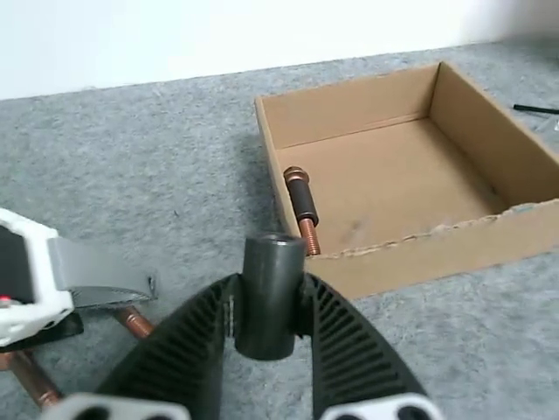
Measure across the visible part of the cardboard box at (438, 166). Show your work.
Physical size ~ 15.5 cm
Edge pixels: (279, 204), (541, 143)
Apparent size = sqrt((541 - 279)**2 + (204 - 143)**2) = 269 px
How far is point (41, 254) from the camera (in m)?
0.158
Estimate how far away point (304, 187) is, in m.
0.265
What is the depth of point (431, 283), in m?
0.226
